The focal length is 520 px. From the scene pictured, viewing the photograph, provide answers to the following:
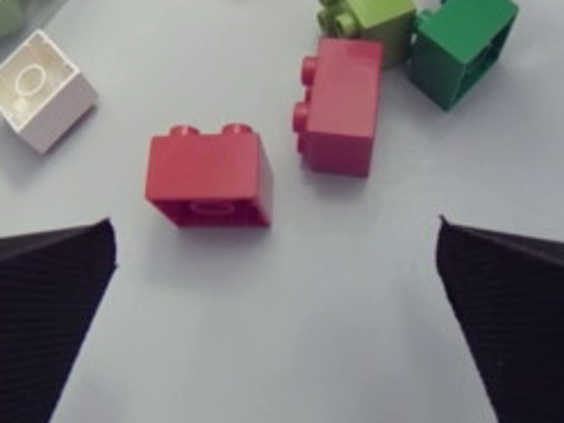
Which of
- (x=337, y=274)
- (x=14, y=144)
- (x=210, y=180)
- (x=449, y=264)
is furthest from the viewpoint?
(x=14, y=144)

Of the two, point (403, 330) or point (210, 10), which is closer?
point (403, 330)

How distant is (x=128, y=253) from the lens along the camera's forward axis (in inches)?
6.59

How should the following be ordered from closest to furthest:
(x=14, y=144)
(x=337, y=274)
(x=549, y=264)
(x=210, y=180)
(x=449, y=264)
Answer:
(x=549, y=264) → (x=449, y=264) → (x=210, y=180) → (x=337, y=274) → (x=14, y=144)

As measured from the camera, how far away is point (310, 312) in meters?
0.156

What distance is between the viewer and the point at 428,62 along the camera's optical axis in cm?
15.4

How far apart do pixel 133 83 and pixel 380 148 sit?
95mm

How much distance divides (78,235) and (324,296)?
8.7 cm

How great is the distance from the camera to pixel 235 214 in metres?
0.159

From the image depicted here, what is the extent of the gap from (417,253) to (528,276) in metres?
0.083

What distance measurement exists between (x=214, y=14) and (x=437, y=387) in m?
0.156

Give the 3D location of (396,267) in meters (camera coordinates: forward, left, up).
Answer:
(0.157, -0.035, -0.018)

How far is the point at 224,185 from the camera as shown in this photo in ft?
0.449

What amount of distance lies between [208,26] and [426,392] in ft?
0.499

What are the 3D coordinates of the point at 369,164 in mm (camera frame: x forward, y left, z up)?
(156, -27, 14)

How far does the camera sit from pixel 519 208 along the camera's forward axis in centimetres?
15.7

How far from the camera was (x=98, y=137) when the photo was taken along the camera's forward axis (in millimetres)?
180

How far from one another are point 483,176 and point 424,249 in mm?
32

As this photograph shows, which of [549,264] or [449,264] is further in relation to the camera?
[449,264]

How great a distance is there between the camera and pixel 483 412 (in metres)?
0.142

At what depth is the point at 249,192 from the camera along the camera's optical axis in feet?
0.444

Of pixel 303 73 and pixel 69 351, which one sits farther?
pixel 303 73

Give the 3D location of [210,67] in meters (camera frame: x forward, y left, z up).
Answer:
(0.183, 0.027, 0.053)
